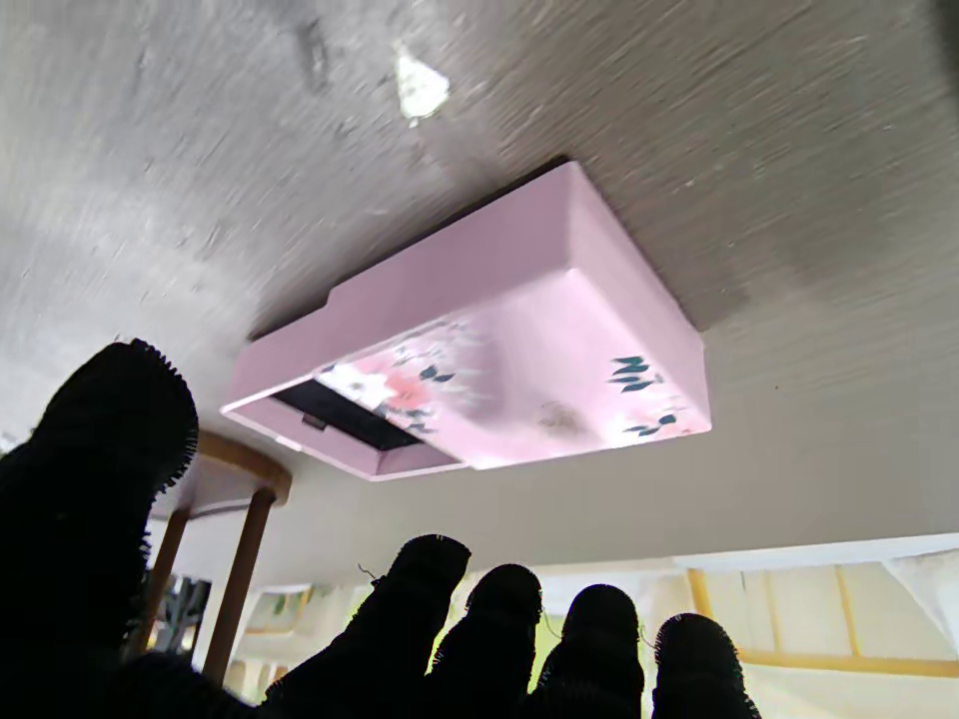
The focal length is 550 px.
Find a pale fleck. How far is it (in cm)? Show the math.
Position in the image: (420, 88)
Endpoints: (395, 84), (447, 77)
Size in the image = sqrt((447 - 395)**2 + (84 - 77)**2) = 52 px
True size ~ 1.2 cm
Depth = focal length * true size / size in the image = 550 * 1.2 / 52 = 12.7 cm
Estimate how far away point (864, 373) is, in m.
0.190
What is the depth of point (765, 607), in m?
0.472
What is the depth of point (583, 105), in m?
0.118
